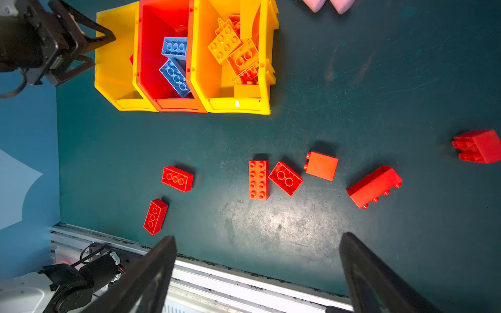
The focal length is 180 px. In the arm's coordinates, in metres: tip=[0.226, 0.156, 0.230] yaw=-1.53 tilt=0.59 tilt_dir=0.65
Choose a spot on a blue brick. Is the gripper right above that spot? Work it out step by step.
Blue brick: at (173, 72)
Where the gripper would land: (293, 179)
Offset right in the picture: about -0.226 m
Offset up in the picture: about 0.185 m
Picture right, in the arm's axes = (cos(yaw), sin(yaw)) = (cos(-1.53), sin(-1.53)) = (0.041, -0.999)
Picture up, in the arm's axes = (-sin(yaw), cos(yaw)) = (0.999, 0.041)
Move = offset right * picture right + offset up * picture up = -0.226 * (0.041, -0.999) + 0.185 * (0.999, 0.041) = (0.176, 0.233) m
New position = tip + move = (0.226, 0.156) + (0.176, 0.233) = (0.402, 0.389) m
Distance to move = sqrt(0.176^2 + 0.233^2) = 0.292 m
Lined up (within 0.02 m)? 0.292 >= 0.02, so no
